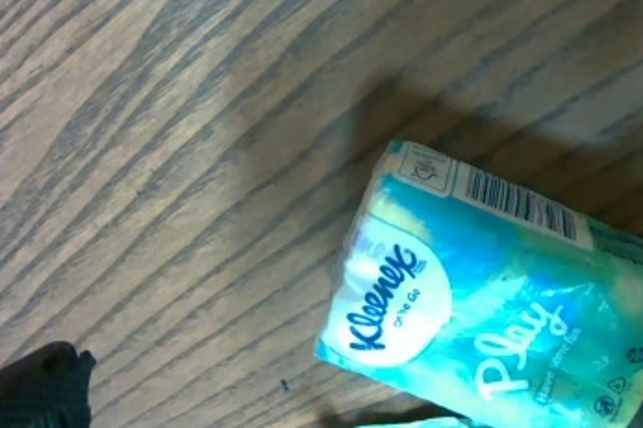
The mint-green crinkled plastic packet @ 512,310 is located 4 cm from the end effector's fingertips.
